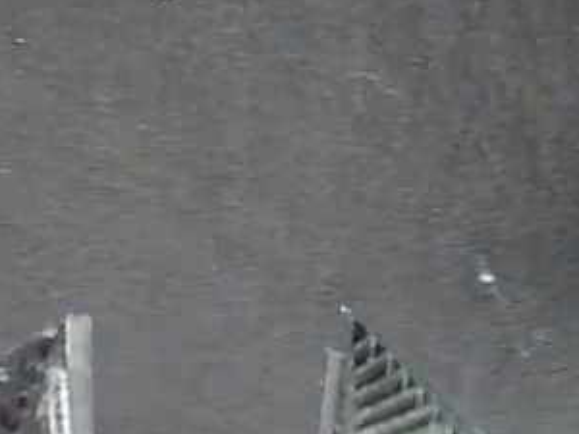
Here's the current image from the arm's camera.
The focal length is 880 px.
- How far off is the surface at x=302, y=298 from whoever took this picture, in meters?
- 0.261 m
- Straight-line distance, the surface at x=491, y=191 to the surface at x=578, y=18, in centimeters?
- 5.1 cm
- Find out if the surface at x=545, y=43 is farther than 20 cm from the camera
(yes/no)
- yes
